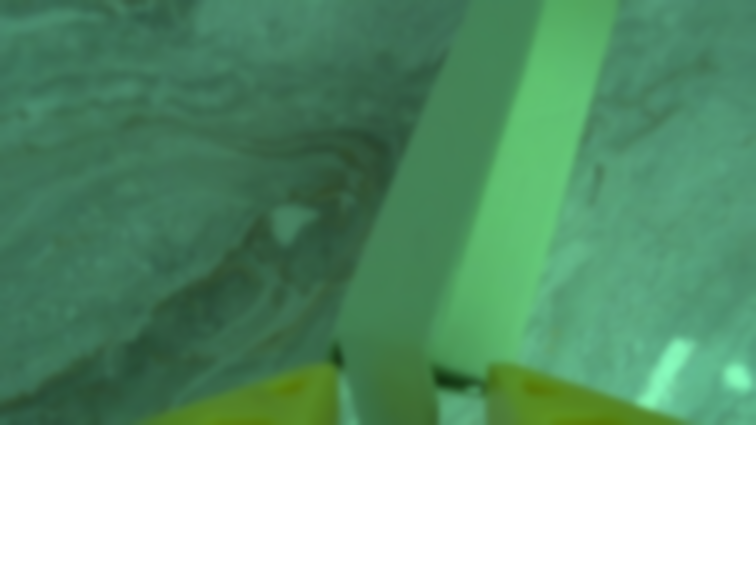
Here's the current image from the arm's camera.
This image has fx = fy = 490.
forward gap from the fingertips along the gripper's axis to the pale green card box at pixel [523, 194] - 4.4 cm
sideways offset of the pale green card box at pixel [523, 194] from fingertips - Right 2.8 cm
